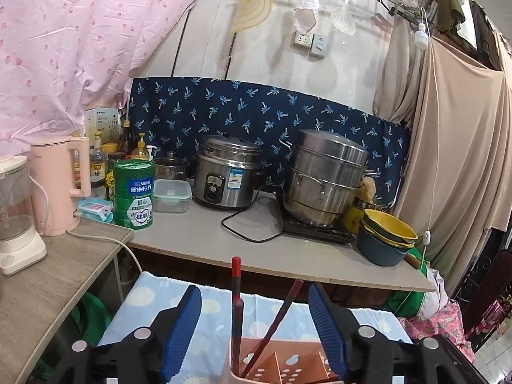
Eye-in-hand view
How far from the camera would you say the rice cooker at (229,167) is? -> 78.4 centimetres
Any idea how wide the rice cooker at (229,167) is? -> 23.3 centimetres
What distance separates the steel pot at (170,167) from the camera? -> 91.8 centimetres
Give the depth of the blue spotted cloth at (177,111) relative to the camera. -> 95.7 centimetres
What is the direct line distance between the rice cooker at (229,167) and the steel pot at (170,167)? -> 30.3 centimetres
